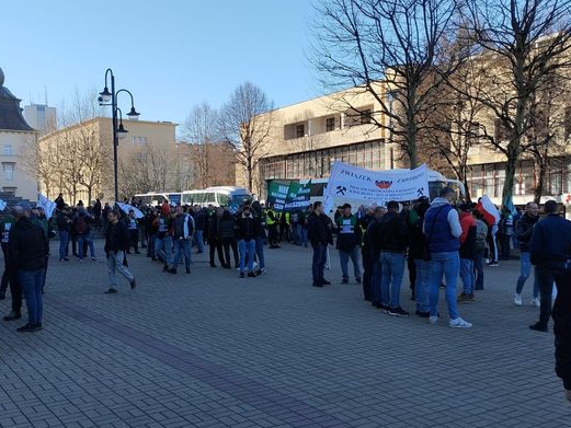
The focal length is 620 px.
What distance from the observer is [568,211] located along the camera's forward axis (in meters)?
42.4

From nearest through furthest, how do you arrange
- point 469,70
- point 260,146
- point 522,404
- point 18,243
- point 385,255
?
point 522,404, point 18,243, point 385,255, point 469,70, point 260,146

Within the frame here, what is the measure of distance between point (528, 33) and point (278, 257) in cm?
1160

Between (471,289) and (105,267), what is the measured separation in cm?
1102

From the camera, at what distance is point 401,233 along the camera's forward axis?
33.1ft

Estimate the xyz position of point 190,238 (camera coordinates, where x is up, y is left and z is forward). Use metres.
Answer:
(-0.66, 2.61, 16.73)

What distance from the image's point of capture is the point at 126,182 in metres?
68.4

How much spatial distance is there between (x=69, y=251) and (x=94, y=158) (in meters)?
28.8

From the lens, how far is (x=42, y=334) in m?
8.88

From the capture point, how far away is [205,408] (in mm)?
5601

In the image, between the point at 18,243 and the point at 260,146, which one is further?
the point at 260,146

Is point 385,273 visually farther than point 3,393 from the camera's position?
Yes

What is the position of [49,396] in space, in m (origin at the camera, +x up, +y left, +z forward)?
(-1.81, 2.33, 5.97)

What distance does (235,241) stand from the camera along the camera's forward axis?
17.4 metres

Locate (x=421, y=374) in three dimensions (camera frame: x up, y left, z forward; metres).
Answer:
(-1.77, -1.49, 6.76)

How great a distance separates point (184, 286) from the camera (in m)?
14.1

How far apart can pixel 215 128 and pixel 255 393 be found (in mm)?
59652

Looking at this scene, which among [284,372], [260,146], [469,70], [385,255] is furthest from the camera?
[260,146]

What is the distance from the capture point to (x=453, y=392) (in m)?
6.14

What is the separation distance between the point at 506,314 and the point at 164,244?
11.0 metres

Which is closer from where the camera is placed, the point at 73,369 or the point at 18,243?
the point at 73,369

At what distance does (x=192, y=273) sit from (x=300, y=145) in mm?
48799

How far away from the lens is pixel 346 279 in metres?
14.5
